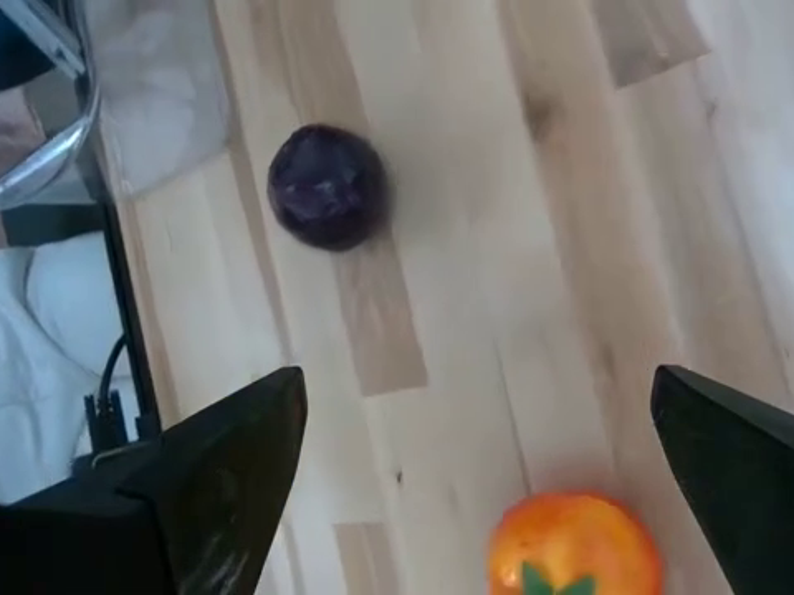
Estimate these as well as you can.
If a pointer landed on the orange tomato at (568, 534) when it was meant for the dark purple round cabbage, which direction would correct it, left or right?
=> left
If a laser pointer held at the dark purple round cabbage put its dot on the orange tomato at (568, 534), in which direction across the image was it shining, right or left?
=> right
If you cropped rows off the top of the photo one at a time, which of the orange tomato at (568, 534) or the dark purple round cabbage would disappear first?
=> the dark purple round cabbage
